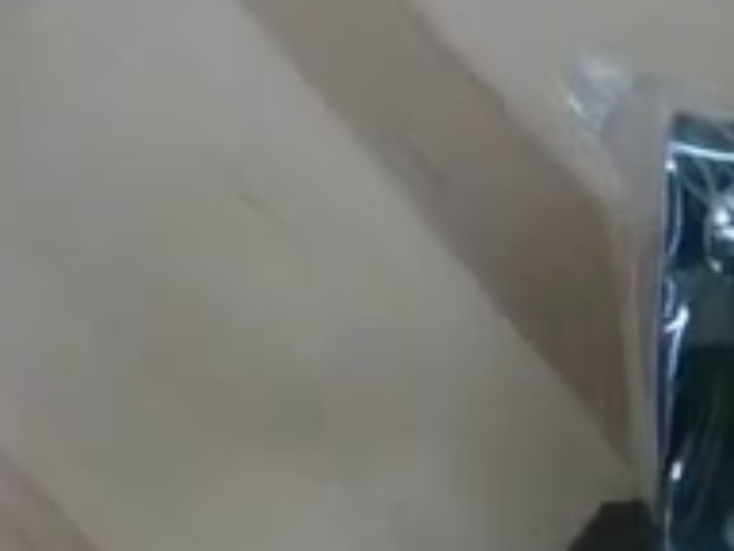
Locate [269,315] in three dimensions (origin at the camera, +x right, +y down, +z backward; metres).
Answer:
(-0.008, 0.004, -0.116)

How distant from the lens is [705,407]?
99 millimetres

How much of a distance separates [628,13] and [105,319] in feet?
0.177

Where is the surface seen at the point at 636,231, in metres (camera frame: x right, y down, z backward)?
(0.024, -0.004, -0.107)

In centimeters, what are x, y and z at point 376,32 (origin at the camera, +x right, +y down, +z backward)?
(0.1, -2.1, -11.0)

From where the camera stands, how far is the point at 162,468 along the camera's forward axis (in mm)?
120

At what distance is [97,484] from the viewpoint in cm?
12.1

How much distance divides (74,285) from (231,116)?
0.83 inches

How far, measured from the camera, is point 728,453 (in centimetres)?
9.8

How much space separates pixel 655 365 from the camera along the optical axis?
4.03 inches

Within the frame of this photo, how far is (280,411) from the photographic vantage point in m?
0.117

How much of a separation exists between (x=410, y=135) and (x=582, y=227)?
0.056 ft

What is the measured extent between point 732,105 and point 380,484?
0.153 feet

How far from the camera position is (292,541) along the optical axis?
118mm

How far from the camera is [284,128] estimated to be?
0.370ft

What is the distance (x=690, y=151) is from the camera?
99 mm

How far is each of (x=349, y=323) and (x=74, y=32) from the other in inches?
1.34

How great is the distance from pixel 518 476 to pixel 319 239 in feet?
0.091
